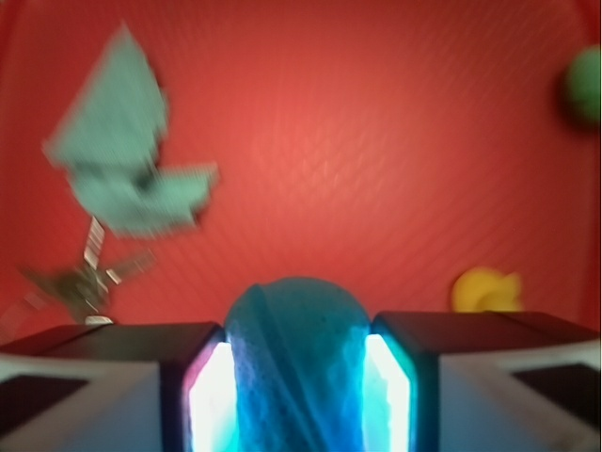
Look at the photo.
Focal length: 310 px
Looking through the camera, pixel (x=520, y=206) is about 17.2 cm away.
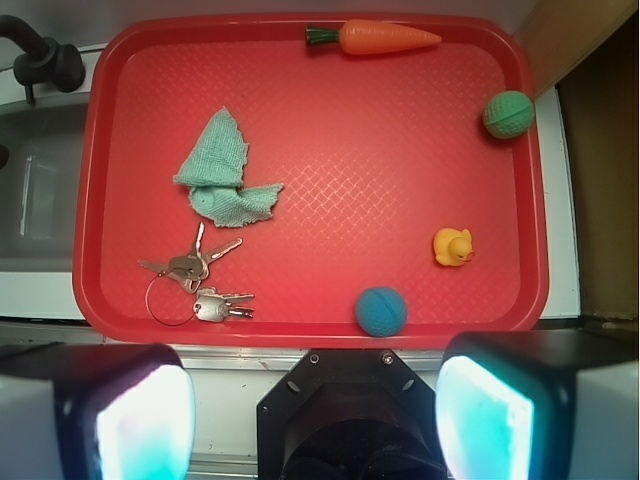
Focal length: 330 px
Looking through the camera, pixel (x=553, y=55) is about 25.6 cm away.
